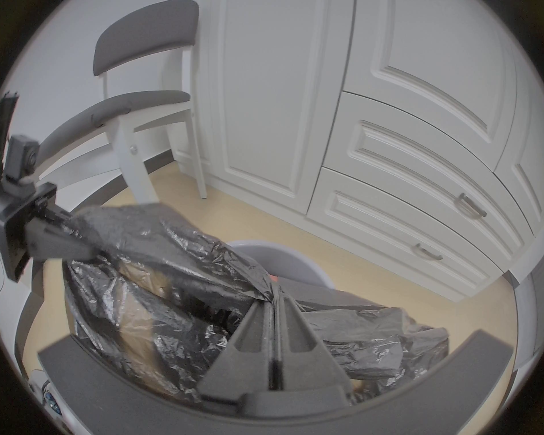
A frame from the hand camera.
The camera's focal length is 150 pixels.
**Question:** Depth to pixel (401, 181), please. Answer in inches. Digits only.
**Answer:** 10.5

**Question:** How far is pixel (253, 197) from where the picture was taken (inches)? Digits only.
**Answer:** 23.1

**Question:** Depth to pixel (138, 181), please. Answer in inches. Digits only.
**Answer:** 6.7

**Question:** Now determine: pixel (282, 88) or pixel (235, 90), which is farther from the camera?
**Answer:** pixel (235, 90)

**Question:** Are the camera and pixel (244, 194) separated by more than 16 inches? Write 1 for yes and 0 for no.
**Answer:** 1

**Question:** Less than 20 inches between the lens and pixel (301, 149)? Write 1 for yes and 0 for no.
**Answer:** 1

